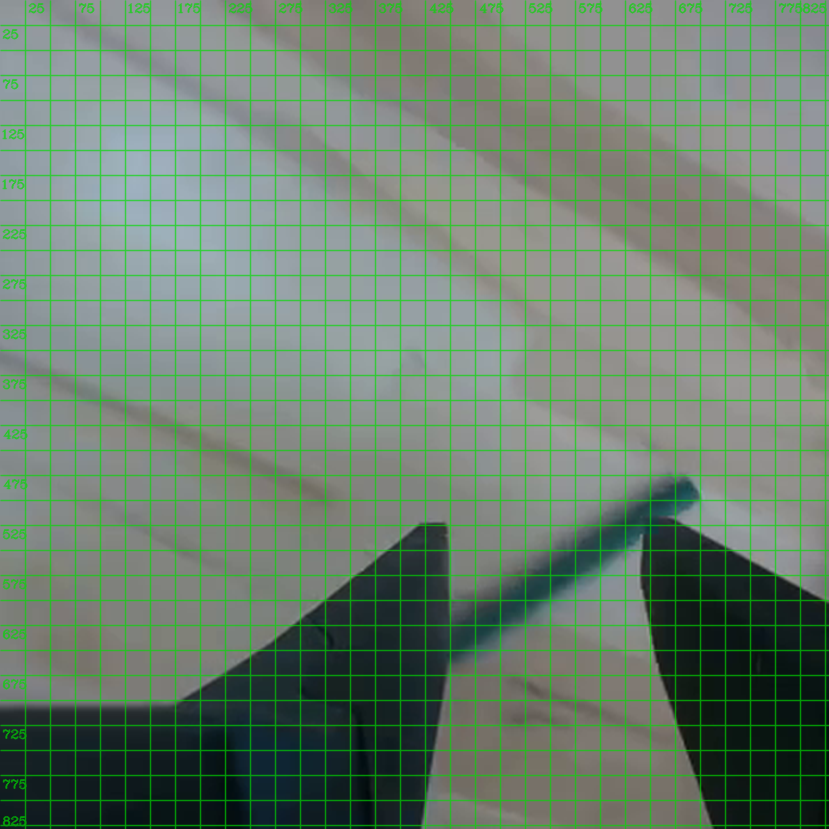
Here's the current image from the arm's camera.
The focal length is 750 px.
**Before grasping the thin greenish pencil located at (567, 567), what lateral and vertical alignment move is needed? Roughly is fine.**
right 1 cm, then down 4 cm

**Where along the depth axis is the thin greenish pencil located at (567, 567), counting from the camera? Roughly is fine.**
about 17 cm

